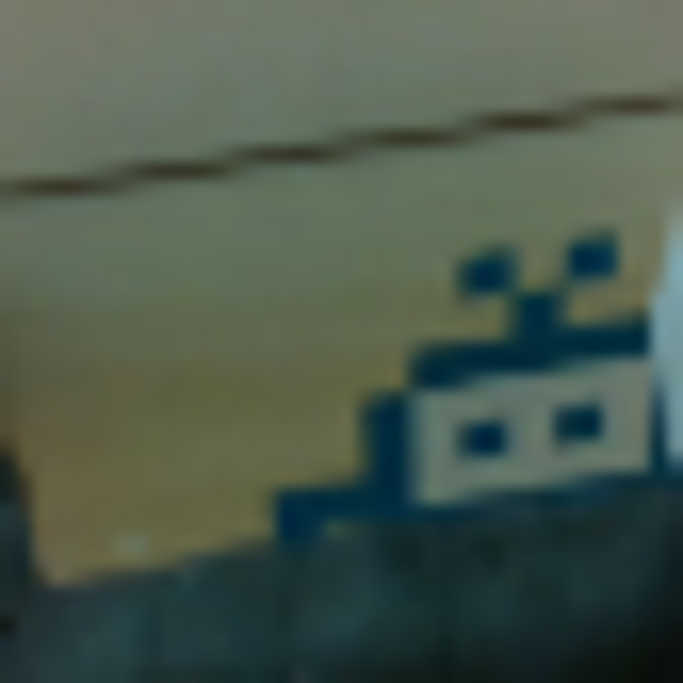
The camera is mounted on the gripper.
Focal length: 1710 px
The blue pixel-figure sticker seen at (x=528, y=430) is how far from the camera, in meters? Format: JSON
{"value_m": 0.28}
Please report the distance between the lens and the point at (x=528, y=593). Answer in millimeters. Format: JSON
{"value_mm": 198}
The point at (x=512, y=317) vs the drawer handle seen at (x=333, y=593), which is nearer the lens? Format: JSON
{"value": "drawer handle seen at (x=333, y=593)"}
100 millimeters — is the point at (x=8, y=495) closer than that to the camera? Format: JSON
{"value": false}
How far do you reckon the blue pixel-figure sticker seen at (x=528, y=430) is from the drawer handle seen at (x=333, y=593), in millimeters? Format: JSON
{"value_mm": 89}
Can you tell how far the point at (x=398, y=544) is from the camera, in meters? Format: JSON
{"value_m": 0.20}
